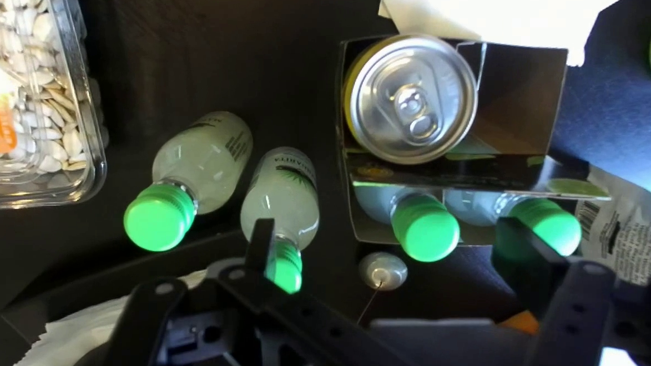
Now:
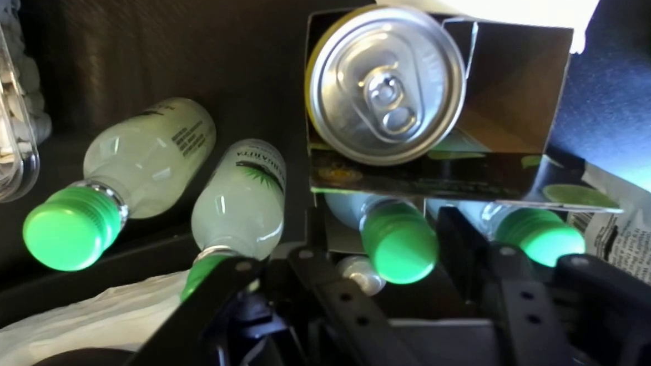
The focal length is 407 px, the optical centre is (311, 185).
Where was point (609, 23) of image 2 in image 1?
[606, 39]
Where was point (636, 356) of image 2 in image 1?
on the gripper
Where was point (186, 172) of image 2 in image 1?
[236, 174]
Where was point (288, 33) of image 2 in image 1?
[317, 53]
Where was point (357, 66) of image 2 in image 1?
[388, 84]
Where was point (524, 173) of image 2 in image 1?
[529, 170]
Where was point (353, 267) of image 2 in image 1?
[376, 263]
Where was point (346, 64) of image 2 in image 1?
[379, 82]
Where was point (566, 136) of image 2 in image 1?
[570, 141]
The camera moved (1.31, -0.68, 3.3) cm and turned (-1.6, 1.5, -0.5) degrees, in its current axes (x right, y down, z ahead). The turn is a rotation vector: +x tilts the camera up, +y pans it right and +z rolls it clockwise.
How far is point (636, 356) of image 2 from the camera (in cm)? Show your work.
Same point in image 1: it moves with the camera, so can't triangulate
Depth ≈ 10.0 cm
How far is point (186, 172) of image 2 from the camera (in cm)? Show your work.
Same point in image 1: (236, 174)
Lens distortion: small
With the camera's turn undone = (236, 174) rotated by (1.6, -1.5, 0.5) degrees = (225, 162)
Disparity in x = 225 - 186 = 39 px
Pixels from centre = 225 - 311 = -86 px
Depth = (focal length * move right - pixels from centre * move ahead) / disparity = (407 * 1.31 - (-86) * 3.3) / 39 = (533.17 - (-283.8)) / 39 = 816.97 / 39 = 20.9 cm
